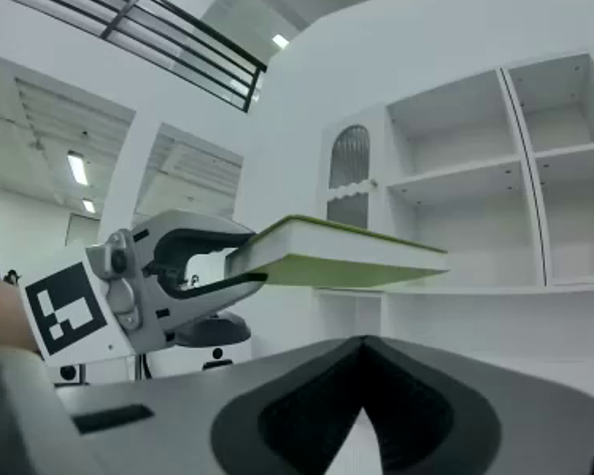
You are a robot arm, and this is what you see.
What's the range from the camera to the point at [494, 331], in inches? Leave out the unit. 22.0
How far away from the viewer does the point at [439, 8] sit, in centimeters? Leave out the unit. 90.9
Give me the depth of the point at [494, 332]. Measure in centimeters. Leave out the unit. 55.9
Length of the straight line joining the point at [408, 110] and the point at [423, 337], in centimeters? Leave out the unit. 82.9
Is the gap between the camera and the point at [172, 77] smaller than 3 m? yes
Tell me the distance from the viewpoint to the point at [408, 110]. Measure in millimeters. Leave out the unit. 728
